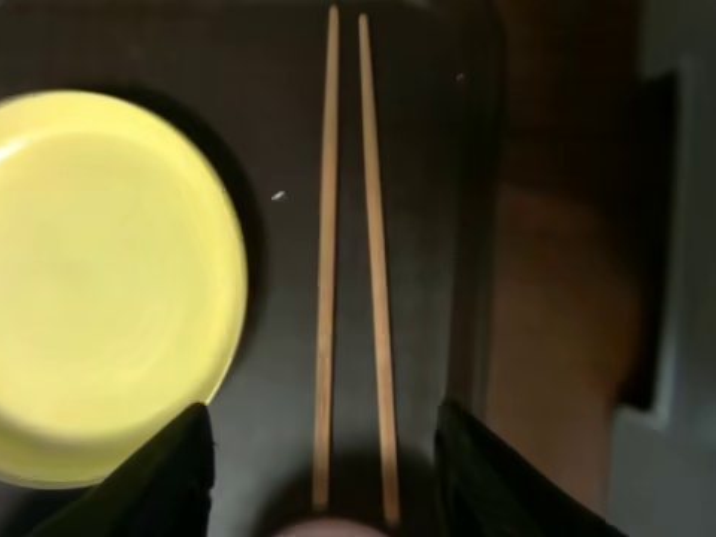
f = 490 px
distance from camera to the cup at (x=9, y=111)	cup not visible
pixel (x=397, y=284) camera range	236 millimetres
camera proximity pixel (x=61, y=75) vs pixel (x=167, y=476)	pixel (x=167, y=476)
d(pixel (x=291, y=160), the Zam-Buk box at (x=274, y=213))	not in view
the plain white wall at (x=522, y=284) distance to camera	not in view
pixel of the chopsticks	(x=328, y=255)
